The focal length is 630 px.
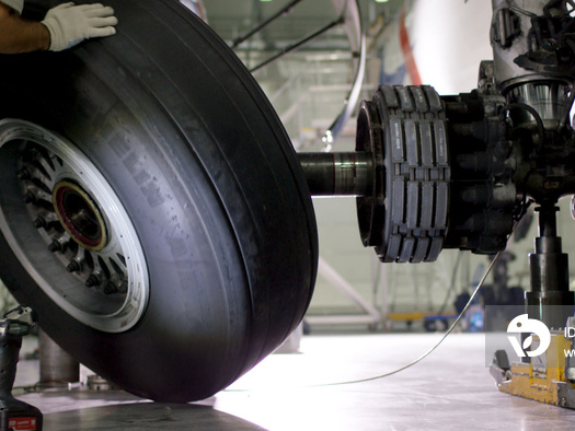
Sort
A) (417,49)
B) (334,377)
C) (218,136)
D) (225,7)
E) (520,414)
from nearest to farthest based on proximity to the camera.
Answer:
(218,136) → (520,414) → (334,377) → (417,49) → (225,7)

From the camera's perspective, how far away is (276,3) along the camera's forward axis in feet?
36.5

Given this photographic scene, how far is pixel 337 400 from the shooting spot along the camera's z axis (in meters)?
1.89

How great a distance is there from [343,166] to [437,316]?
726cm

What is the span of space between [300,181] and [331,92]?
343 inches

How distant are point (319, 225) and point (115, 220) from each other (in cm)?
951

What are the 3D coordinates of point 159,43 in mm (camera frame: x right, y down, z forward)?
(-256, -345, 1279)

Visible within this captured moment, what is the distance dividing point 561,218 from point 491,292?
303 cm

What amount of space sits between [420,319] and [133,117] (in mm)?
8649

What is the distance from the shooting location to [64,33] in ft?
4.16

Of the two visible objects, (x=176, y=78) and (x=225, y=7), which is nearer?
(x=176, y=78)

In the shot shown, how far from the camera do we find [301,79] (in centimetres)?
1103

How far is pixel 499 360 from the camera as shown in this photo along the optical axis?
2197mm

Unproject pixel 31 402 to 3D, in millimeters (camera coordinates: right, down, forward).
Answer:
(-811, 592, 2041)

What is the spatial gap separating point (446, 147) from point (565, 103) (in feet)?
1.61

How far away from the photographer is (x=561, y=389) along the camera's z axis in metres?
1.66

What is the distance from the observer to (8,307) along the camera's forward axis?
8637 mm

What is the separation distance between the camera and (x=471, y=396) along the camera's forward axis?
1942 millimetres

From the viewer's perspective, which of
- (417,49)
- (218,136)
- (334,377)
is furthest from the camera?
(417,49)

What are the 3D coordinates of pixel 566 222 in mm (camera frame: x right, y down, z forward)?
(5059, 129, 11295)

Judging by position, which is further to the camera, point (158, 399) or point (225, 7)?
point (225, 7)

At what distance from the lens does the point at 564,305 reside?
6.06 ft

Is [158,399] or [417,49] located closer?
[158,399]
